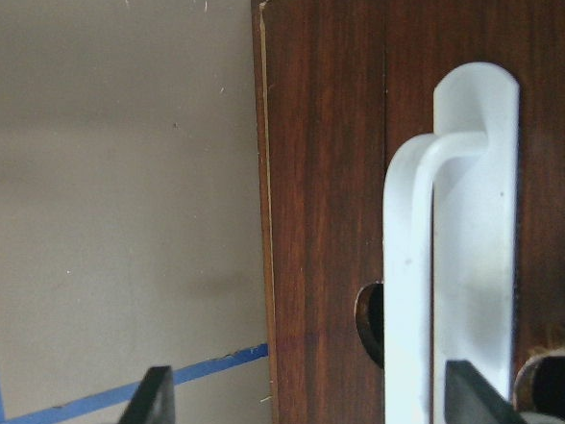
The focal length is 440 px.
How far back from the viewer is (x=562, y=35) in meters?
0.124

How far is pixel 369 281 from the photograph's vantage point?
20.6 cm

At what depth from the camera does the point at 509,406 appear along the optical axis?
11.6 centimetres

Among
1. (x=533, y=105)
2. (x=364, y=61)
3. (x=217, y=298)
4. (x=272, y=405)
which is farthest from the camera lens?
(x=272, y=405)

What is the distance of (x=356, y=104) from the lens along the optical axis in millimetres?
197

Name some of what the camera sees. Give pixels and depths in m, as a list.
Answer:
- white bar handle (406, 293): 0.138 m

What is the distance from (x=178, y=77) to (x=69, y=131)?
0.066m

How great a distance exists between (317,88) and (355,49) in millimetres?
32

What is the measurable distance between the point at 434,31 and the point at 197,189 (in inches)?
6.29

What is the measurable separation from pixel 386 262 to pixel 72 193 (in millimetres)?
172

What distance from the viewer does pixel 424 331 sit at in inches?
5.59

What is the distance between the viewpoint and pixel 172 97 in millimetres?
251

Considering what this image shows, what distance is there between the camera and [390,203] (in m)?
0.136

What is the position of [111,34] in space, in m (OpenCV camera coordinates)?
(-0.090, -0.094, 0.231)

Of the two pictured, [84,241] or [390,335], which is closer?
[390,335]

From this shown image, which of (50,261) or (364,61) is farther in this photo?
(50,261)

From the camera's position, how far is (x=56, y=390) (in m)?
0.241

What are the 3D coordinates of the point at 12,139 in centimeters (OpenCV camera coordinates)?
(-13.2, -3.5, 21.5)
